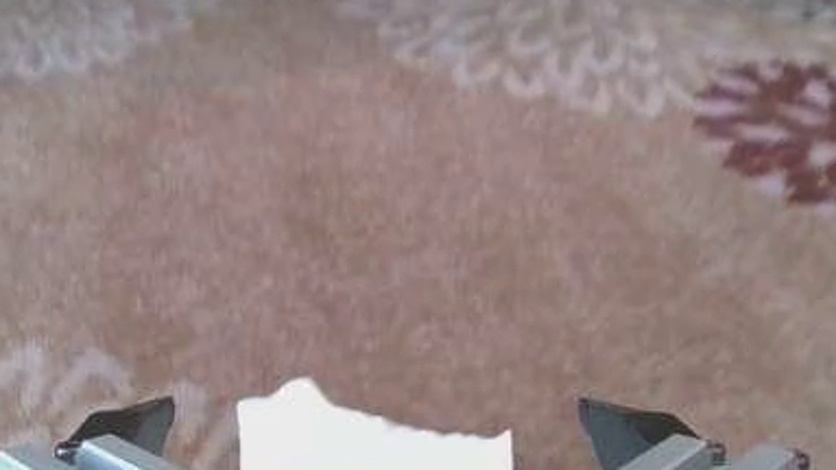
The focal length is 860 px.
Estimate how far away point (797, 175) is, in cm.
57.1
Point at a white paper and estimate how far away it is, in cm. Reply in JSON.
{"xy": [300, 442], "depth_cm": 39.7}
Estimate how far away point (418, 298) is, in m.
0.48
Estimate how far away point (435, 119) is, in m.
0.62
